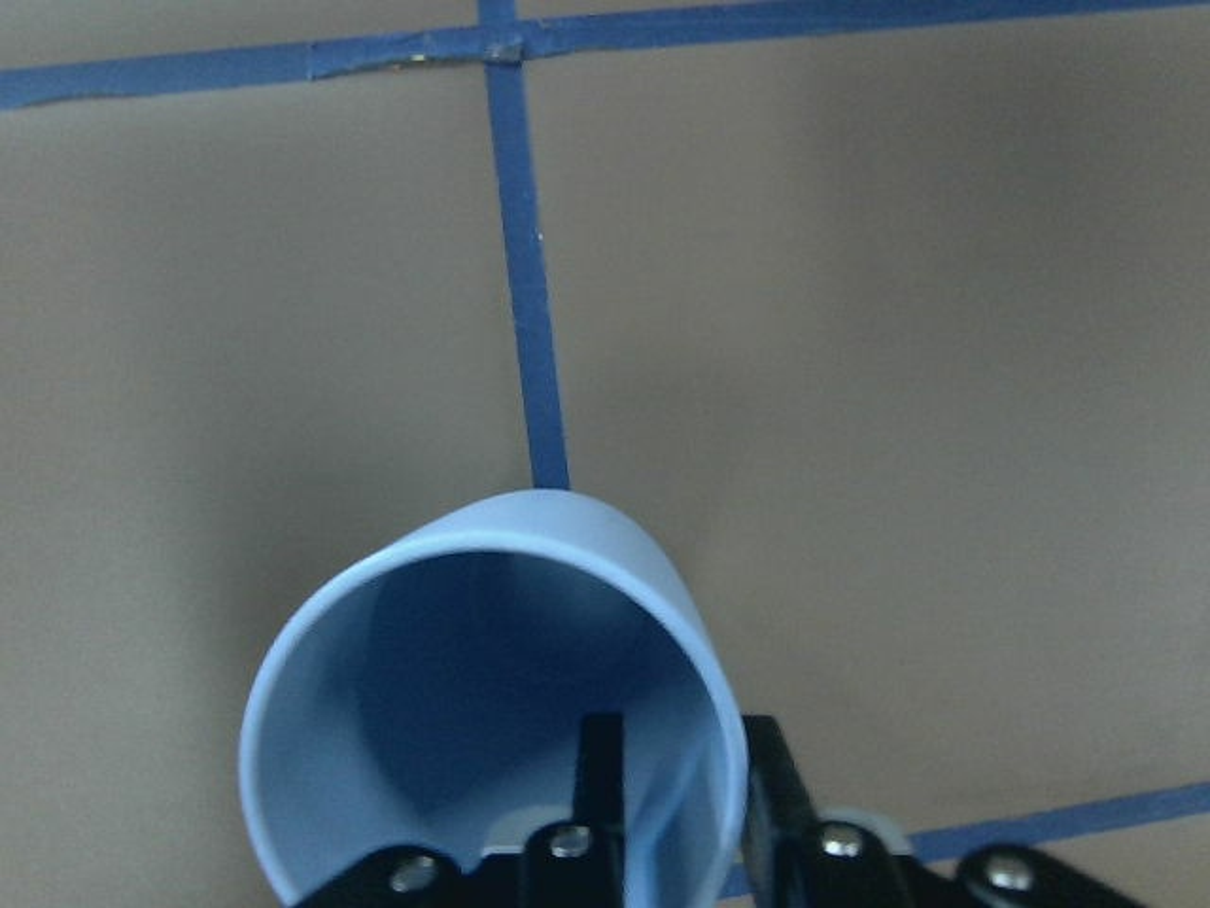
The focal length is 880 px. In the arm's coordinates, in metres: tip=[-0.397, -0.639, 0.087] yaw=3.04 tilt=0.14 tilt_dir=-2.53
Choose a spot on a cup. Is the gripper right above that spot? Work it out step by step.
Cup: pixel (422, 695)
Spot straight below the gripper: (648, 706)
Offset right in the image ≈ -0.051 m
Offset up in the image ≈ 0.004 m
Image right, in the arm's axes = (cos(yaw), sin(yaw)) = (cos(3.04), sin(3.04)) = (-0.995, 0.101)
Image up, in the arm's axes = (-sin(yaw), cos(yaw)) = (-0.101, -0.995)
Move = offset right × image right + offset up × image up = -0.051 × (-0.995, 0.101) + 0.004 × (-0.101, -0.995) = (0.050, -0.009) m
Goal = tip + move = (-0.397, -0.639) + (0.050, -0.009) = (-0.347, -0.648) m
Length of the move = √(0.050² + (-0.009)²) = 0.051 m
Lined up (within 0.02 m)? 0.051 ≥ 0.02, so no
